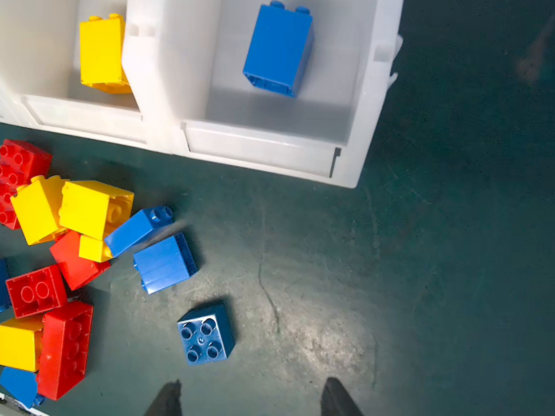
Query: Sliding the yellow lego at pixel <36, 201> straight sideways out of the frame, which way is the longer trip, right or left?
Result: right
Query: Asked which side of the yellow lego at pixel <36, 201> the small blue plastic brick at pixel <165, 264> is on, which answer would be a lie, right or left?
Result: left
Query: Someone behind the camera has a finger on the blue lego at pixel <283, 36>. Should I tell them to slide it left or right to reach the small blue plastic brick at pixel <165, 264>?
Result: left
